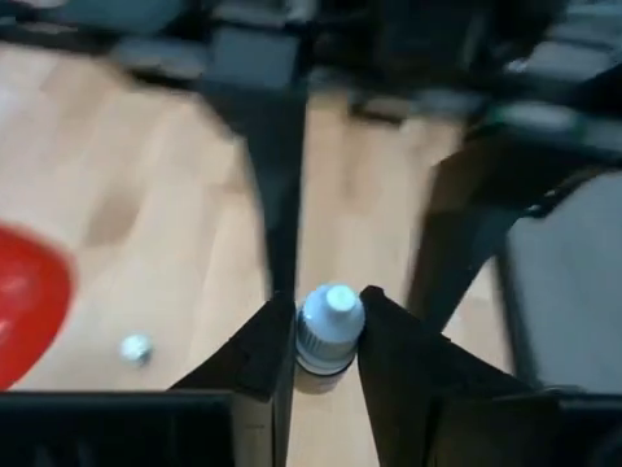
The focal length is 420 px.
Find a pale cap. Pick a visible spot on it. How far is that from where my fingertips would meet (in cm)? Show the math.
Where the fingertips would meet: pixel (328, 311), depth ≈ 11.0 cm
Pale cap: pixel (329, 315), depth ≈ 9.3 cm
Ahead = object depth - fingertip depth = 9.3 - 11.0 = -1.7 cm
Right of the fingertips ≈ -0.1 cm
Down from the fingertips ≈ -0.2 cm
Straight-line distance = √(ahead² + right² + down²) = √((-1.7)² + (-0.1)² + (-0.2)²) = 1.7 cm
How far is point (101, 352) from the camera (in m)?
0.394
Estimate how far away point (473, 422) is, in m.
0.048
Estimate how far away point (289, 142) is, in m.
0.117
